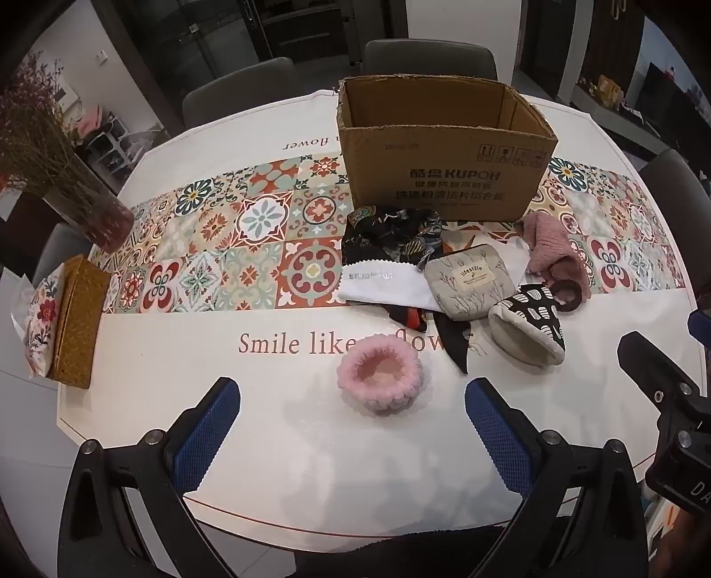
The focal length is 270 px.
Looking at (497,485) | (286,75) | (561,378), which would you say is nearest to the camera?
(497,485)

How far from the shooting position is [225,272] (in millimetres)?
366

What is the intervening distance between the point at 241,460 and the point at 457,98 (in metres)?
0.546

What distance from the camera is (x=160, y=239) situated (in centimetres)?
42.7

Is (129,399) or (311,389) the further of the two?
(129,399)

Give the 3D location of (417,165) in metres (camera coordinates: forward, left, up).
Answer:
(0.252, -0.067, 0.142)

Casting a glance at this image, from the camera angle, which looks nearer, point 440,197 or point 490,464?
point 490,464

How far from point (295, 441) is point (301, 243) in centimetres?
25.0

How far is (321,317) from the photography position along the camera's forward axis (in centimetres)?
31.9

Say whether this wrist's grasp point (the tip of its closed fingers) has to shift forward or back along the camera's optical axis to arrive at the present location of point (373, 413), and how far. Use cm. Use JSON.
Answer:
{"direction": "forward", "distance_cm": 14.0}

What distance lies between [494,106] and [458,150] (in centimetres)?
17.4

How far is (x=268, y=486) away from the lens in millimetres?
251

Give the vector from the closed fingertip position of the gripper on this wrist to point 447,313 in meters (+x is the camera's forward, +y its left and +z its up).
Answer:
(0.141, -0.099, 0.024)

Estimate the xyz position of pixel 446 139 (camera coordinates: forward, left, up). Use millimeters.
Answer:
(217, -90, 156)

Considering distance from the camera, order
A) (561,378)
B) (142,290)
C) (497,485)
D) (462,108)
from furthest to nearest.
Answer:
(142,290) → (462,108) → (561,378) → (497,485)

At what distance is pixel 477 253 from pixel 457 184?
0.276 ft

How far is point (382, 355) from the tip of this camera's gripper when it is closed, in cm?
12.5

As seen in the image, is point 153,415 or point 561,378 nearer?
point 561,378

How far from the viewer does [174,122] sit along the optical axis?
49.82 inches

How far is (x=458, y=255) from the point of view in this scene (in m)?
0.292

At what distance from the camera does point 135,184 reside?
55.6 cm

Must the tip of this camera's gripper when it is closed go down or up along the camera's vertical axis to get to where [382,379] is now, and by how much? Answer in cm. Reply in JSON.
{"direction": "down", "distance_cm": 4.6}

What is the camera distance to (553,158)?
37.3cm

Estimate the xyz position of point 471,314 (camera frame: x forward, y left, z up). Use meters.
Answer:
(0.263, -0.122, -0.012)

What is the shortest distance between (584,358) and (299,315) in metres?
0.367

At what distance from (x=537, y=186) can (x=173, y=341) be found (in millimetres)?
531

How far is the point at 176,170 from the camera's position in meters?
0.521
